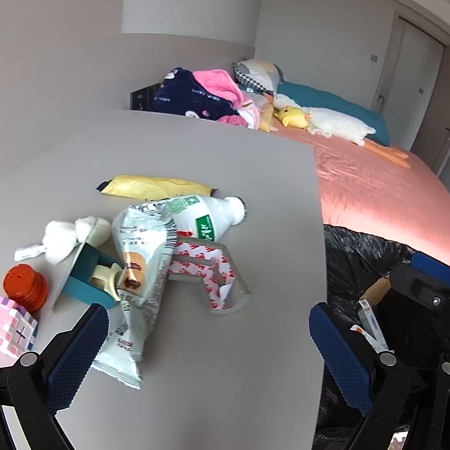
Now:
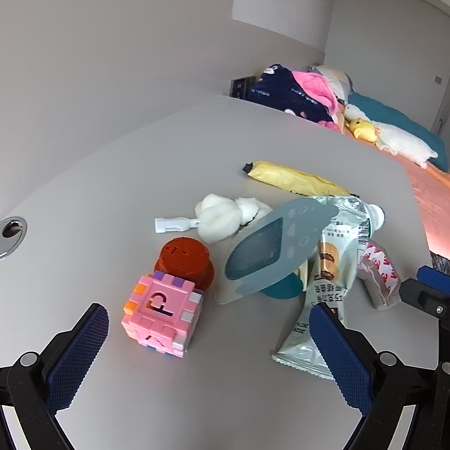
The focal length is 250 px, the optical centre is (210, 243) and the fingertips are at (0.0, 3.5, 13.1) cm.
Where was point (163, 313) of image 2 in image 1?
out of view
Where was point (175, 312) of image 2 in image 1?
[1, 324]
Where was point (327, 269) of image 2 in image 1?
[135, 278]
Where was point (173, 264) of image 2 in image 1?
[10, 287]
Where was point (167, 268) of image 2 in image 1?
[6, 291]
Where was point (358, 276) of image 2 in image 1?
[180, 279]
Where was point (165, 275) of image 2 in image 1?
out of view
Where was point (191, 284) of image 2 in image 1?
[12, 302]
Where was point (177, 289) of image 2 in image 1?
[4, 306]
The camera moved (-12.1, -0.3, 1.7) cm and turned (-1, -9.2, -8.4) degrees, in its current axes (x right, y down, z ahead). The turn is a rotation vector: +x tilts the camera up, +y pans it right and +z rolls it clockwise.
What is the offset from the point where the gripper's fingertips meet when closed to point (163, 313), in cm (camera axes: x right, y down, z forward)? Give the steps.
Same point in image 1: out of view, so can't triangulate
Estimated depth: about 13.7 cm
Right of the camera: about -2.7 cm
Down from the camera: about 4.0 cm
Offset = (right, down, depth) - fingertips = (-2.7, 4.0, 13.7) - (0.0, 3.5, 13.1) = (-2.7, 0.5, 0.6) cm
Is that point where the fingertips would close? maybe
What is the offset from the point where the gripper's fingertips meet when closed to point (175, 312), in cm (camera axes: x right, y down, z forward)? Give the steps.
Same point in image 1: (1, 324)
Lens distortion: too large to triangulate
Estimated depth: about 13.8 cm
Right of the camera: about -2.0 cm
Down from the camera: about 4.0 cm
Offset = (right, down, depth) - fingertips = (-2.0, 4.0, 13.8) - (0.0, 3.5, 13.1) = (-2.0, 0.5, 0.7) cm
Is that point where the fingertips would close? maybe
